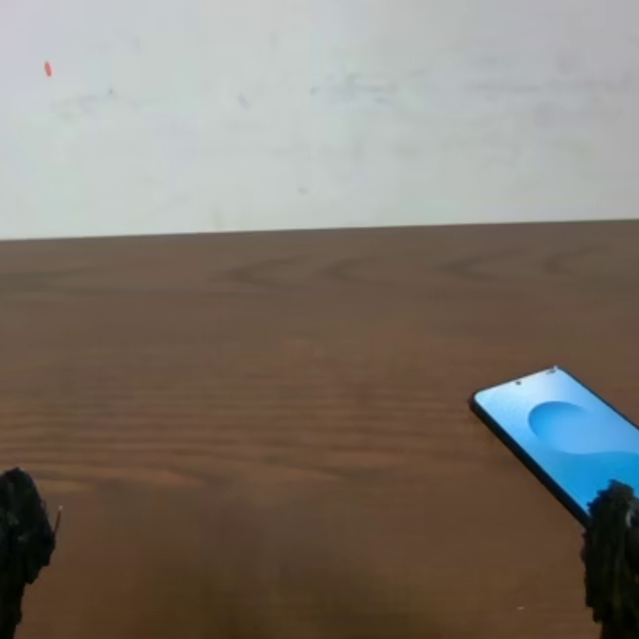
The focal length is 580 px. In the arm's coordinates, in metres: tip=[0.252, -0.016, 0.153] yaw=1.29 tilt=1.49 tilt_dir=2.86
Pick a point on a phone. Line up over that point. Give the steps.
Phone: at (568, 435)
Where the gripper would land: below the picture
Offset right in the picture: about 0.147 m
Offset up in the picture: about 0.188 m
Picture right, in the arm's axes = (cos(yaw), sin(yaw)) = (cos(1.29), sin(1.29)) = (0.277, 0.961)
Picture up, in the arm's axes = (-sin(yaw), cos(yaw)) = (-0.961, 0.277)
Move = offset right * picture right + offset up * picture up = 0.147 * (0.277, 0.961) + 0.188 * (-0.961, 0.277) = (-0.140, 0.193) m
New position = tip + move = (0.252, -0.016) + (-0.140, 0.193) = (0.112, 0.177) m
Length of the move = sqrt((-0.140)^2 + 0.193^2) = 0.238 m
Lined up before moving (within 0.02 m)? 0.238 >= 0.02, so no
